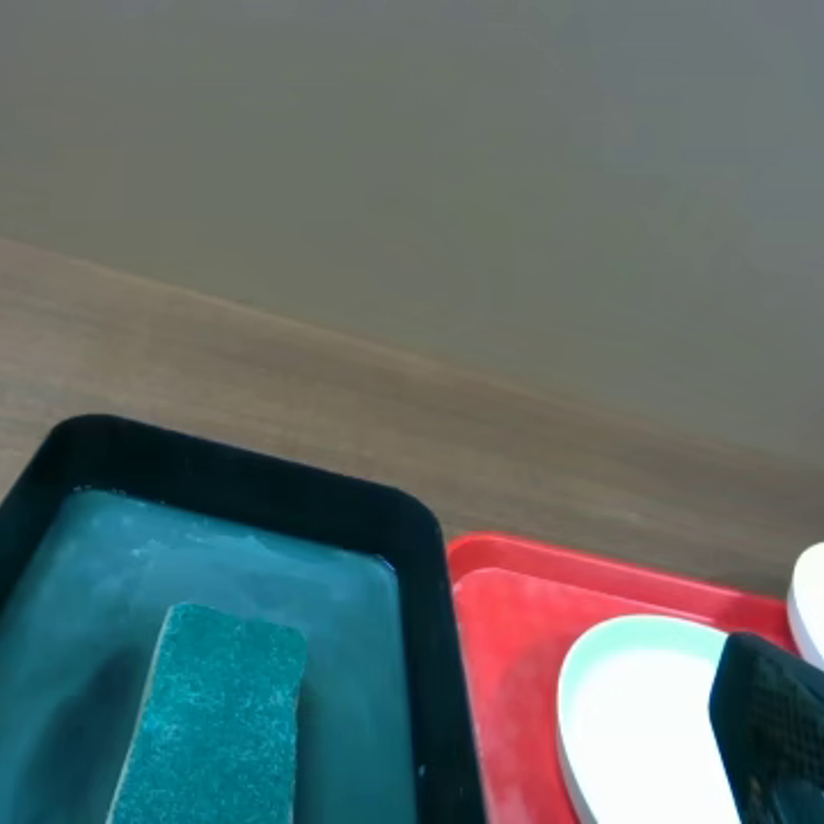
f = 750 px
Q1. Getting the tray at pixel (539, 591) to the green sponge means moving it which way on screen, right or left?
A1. left

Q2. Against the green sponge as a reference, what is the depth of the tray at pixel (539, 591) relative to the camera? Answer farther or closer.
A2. farther

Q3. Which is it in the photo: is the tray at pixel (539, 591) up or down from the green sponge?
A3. up

